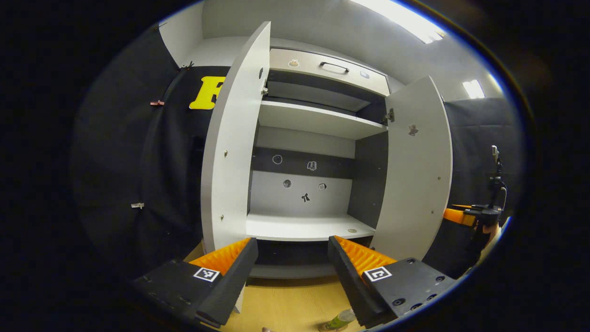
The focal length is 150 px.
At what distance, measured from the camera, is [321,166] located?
0.723 meters

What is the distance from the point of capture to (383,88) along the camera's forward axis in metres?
0.483

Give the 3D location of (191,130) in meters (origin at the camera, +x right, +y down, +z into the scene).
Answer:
(-0.633, -0.250, 0.746)

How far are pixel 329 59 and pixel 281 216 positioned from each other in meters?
0.791

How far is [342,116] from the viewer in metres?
0.479

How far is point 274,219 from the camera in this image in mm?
577

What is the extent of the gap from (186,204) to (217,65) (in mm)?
1159

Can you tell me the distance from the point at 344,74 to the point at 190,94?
937mm

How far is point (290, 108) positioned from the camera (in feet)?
1.514

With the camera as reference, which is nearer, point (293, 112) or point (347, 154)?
point (293, 112)

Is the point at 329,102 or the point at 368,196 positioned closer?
the point at 368,196

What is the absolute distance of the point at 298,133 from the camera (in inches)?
28.11

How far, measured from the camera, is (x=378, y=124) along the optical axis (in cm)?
49.8

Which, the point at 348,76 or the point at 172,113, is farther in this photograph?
the point at 172,113

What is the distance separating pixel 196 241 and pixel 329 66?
4.390 ft

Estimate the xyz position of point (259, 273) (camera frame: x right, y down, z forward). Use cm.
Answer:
(-12.9, 45.4, 41.5)

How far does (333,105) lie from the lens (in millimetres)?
722

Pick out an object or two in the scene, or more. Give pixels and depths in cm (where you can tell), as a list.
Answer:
- cabinet [317,118]: 52.9 cm
- tabletop [288,303]
- coaster [325,329]
- dark handle [334,66]: 46.3 cm
